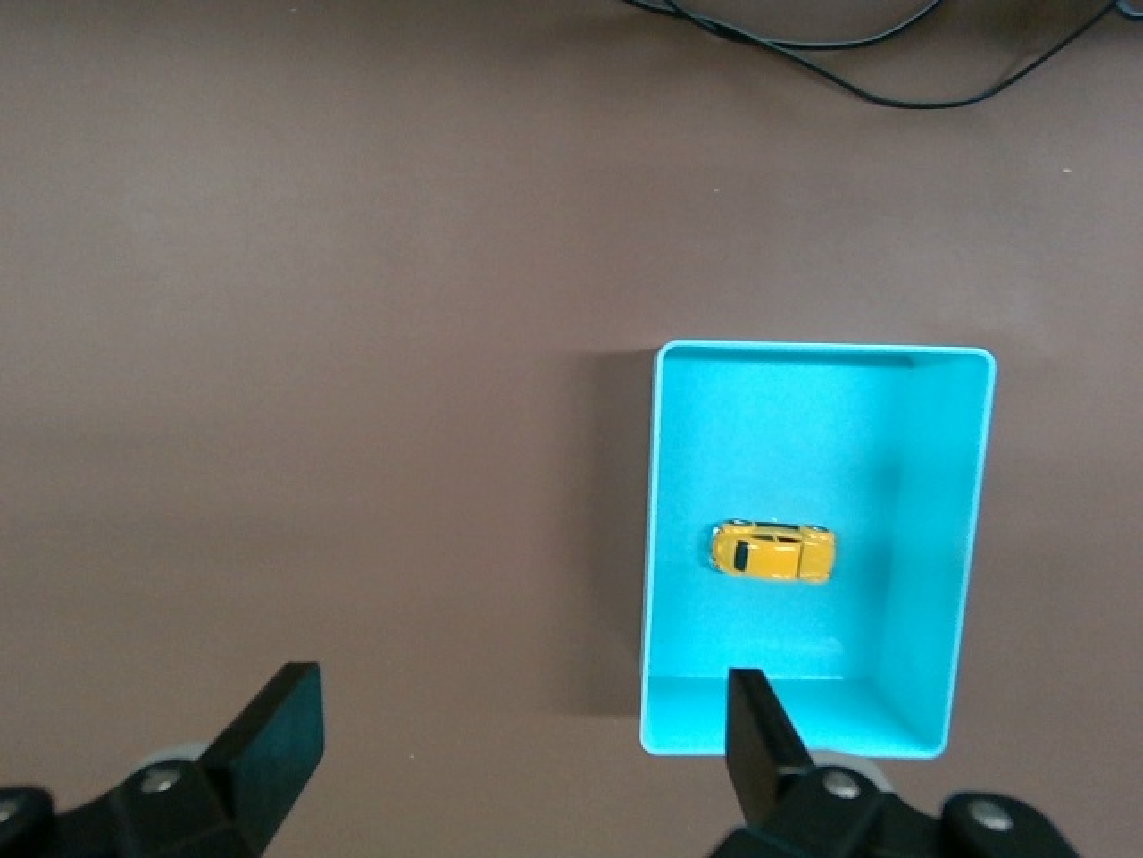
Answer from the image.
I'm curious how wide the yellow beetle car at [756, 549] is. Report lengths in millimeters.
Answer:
around 45 mm
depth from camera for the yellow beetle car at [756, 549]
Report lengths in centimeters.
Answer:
around 56.4 cm
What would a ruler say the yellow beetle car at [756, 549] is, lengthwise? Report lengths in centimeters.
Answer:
around 10.1 cm
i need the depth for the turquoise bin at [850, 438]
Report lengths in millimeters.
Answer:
around 596 mm
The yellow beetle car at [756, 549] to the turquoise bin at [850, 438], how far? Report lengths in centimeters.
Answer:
around 13.1 cm
